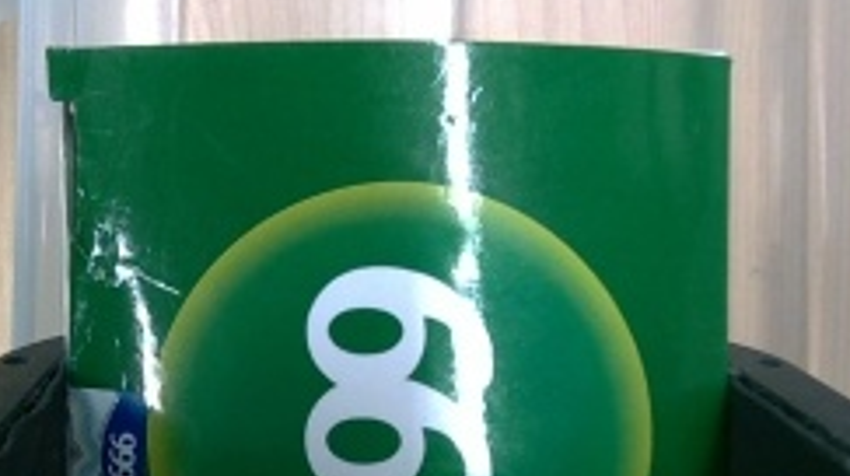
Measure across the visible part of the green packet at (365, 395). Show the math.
Actual size ≈ 7.0 cm
Opposite edges: (75, 395), (722, 395)
Size in the image = 722 − 75 = 647 px
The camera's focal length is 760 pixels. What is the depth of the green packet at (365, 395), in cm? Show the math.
Depth = focal length × actual size / size in the image = 760 × 7.0 / 647 = 8.2 cm
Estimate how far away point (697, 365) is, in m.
0.08
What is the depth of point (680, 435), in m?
0.08
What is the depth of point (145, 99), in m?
0.08
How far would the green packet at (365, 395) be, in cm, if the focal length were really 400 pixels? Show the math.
Depth = focal length × actual size / size in the image = 400 × 7.0 / 647 = 4.3 cm
